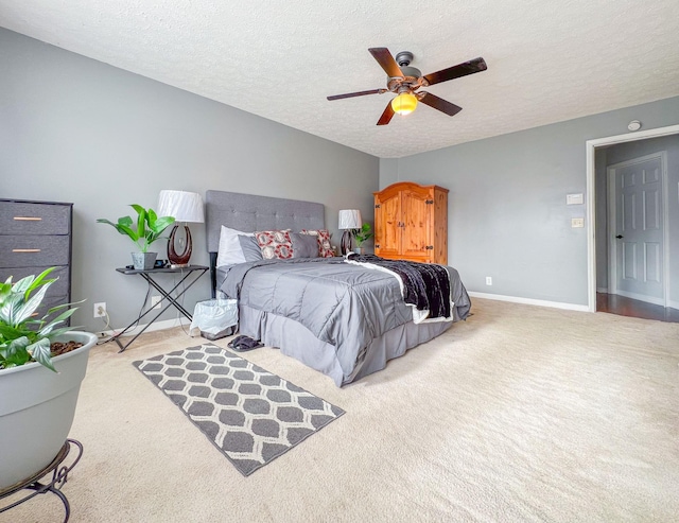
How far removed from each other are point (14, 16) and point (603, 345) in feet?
16.8

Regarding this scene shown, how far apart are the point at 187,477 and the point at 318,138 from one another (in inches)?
168

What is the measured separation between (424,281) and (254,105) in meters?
2.75

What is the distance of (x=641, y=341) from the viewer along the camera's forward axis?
8.62 ft

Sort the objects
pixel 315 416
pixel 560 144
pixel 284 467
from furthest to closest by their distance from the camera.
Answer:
pixel 560 144
pixel 315 416
pixel 284 467

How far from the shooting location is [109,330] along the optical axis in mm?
2723

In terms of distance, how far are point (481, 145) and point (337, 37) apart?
126 inches

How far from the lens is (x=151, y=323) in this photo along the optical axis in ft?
9.05

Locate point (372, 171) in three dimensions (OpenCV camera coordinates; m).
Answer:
(0.61, -1.64, 5.48)

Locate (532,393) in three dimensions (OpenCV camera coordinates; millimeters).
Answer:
(1143, 781, 1786)

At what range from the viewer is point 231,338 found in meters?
2.76

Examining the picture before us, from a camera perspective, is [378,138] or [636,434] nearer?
[636,434]

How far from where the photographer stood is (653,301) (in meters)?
4.20

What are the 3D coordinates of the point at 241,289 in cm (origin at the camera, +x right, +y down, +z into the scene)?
(-91, 25, 278)

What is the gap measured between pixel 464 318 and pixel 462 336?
361 mm

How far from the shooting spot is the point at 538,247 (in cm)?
418

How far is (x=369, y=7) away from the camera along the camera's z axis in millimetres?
2000

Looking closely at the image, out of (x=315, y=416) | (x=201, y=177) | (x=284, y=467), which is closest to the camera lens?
(x=284, y=467)

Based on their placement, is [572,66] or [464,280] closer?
[572,66]

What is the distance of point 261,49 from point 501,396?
3.01 metres

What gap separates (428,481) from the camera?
44.7 inches

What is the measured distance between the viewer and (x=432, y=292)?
2.52m
